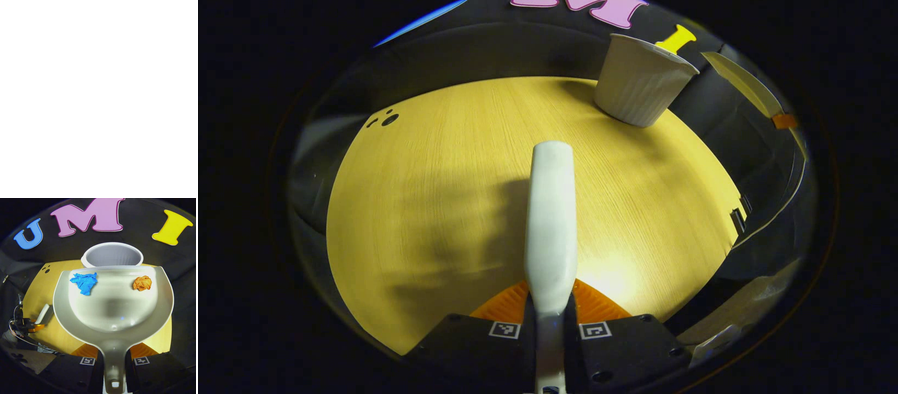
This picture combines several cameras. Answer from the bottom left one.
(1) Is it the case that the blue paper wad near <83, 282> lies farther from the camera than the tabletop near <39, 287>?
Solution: No.
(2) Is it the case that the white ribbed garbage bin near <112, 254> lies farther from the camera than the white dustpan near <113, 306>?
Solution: Yes.
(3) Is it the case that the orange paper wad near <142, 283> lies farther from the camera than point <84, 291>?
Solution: No.
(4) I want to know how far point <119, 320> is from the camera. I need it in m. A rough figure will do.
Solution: Close to 0.14 meters.
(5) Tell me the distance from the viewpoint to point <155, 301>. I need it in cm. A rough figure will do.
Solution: The camera is 13 centimeters from point <155, 301>.
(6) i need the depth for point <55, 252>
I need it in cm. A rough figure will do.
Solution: Close to 56 centimeters.
